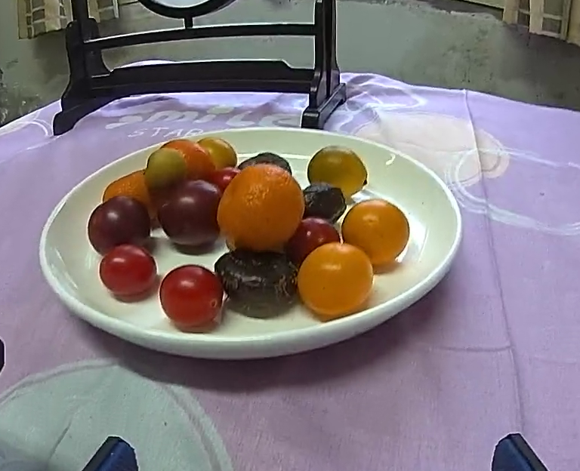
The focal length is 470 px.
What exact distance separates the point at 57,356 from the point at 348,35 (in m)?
1.063

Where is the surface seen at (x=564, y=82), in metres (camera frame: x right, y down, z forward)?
(0.652, -0.401, 0.953)

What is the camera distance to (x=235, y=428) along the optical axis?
0.600ft

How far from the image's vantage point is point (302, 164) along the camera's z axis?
0.374 m

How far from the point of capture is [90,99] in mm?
615

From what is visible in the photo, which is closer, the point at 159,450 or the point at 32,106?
the point at 159,450

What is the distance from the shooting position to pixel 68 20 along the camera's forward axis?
3.553ft

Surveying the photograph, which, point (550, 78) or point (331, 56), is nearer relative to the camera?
point (331, 56)

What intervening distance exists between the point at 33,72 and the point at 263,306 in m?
1.572

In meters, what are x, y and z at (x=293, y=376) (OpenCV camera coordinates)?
(0.001, 0.064, 0.207)

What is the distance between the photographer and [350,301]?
21.7 cm

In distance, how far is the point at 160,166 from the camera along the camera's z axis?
28.9 centimetres

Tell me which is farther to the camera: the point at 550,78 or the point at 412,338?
the point at 550,78

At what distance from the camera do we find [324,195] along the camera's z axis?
0.277m

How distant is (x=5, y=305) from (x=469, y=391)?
0.277 m

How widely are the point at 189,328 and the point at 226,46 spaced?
3.685ft

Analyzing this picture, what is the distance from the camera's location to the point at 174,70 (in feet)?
1.872
